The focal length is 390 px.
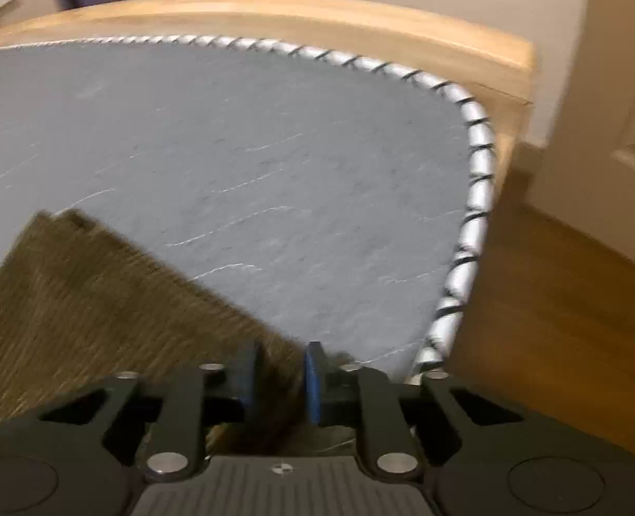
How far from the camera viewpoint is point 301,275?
0.266 m

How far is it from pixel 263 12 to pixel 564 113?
642 millimetres

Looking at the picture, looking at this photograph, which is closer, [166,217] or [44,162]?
[166,217]

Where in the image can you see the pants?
(78, 315)

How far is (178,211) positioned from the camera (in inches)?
12.19

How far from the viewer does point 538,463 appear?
0.055 metres

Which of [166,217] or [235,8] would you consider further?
[235,8]

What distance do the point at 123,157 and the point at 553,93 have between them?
804mm

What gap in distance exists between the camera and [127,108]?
0.420m

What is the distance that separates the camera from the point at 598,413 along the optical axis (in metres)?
0.623

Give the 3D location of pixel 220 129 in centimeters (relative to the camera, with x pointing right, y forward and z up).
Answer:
(-9.7, 37.4, 13.0)

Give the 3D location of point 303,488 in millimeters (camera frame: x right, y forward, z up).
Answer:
(-1, 53, -35)

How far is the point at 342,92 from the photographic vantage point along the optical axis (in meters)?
0.404

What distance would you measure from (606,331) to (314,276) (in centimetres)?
84.2

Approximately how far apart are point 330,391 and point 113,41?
0.751 m

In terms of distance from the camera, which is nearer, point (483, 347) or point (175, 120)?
point (175, 120)

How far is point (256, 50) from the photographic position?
486 millimetres

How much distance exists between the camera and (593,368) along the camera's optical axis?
0.680 meters
